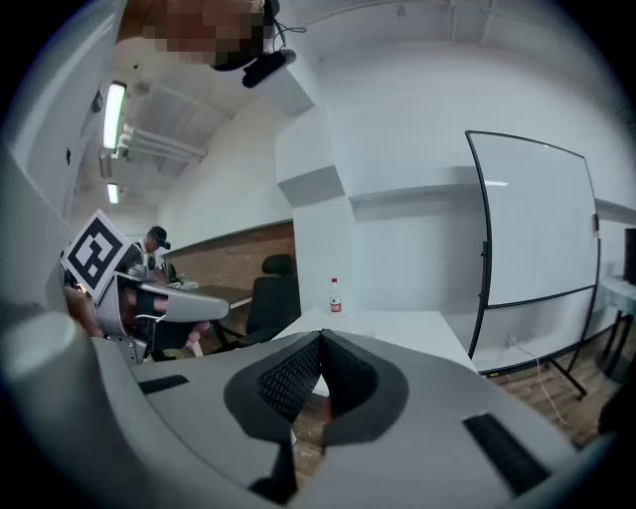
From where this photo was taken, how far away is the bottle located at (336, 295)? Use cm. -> It's roughly 76.5 cm from the lens.
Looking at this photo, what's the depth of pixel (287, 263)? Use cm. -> It's about 119.6 cm away.
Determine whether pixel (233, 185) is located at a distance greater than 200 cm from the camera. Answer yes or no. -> No
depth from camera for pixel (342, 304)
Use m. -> Looks like 0.840 m.
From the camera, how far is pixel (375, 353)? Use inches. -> Approximately 2.7 in.
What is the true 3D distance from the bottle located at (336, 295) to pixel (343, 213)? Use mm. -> approx 448 mm
